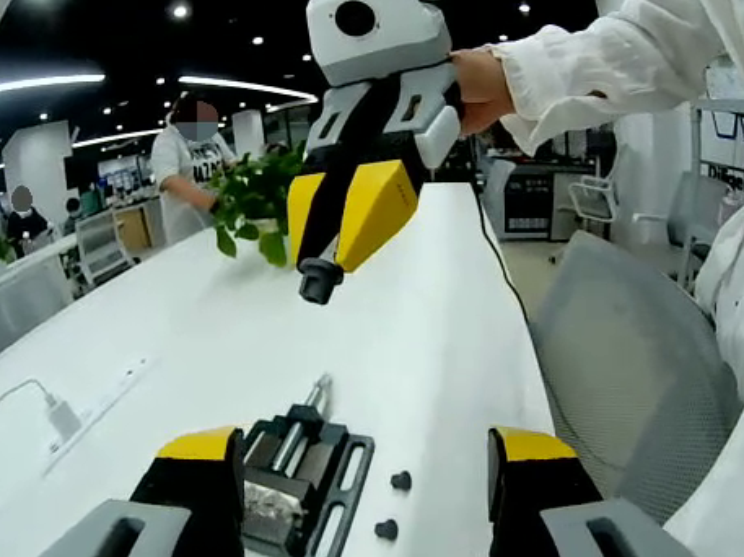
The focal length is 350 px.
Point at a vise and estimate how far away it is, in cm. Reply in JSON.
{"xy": [300, 476], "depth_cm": 26.5}
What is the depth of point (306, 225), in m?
0.147
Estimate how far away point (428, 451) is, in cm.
30.5
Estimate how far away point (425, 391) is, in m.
0.387
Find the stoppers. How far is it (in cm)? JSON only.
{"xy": [401, 479], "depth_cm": 26.8}
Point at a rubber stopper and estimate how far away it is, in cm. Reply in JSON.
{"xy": [316, 284], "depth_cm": 13.6}
